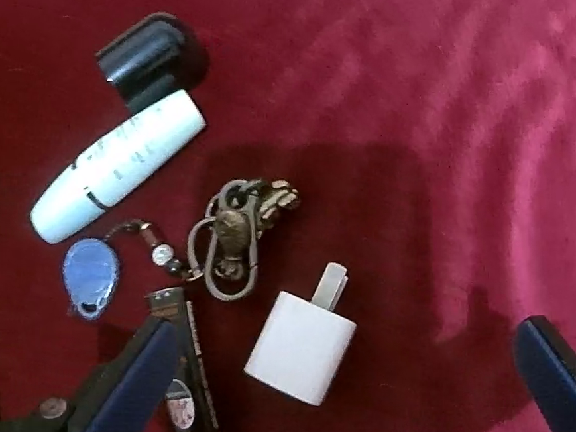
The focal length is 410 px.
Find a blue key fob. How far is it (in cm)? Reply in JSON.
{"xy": [93, 276], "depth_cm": 14.3}
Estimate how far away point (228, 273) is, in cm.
14.6
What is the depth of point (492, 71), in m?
0.184
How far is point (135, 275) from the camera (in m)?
0.148
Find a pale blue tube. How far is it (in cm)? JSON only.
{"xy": [119, 163], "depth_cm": 14.3}
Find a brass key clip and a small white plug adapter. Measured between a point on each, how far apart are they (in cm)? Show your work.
Brass key clip: pixel (235, 240), depth ≈ 14.3 cm
Small white plug adapter: pixel (301, 349), depth ≈ 11.8 cm
Offset across the image ≈ 4.1 cm
Depth offset = 14.3 - 11.8 = 2.5 cm
Total distance = √(offset across the image² + depth offset²) = √(4.1² + 2.5²) = 4.8 cm
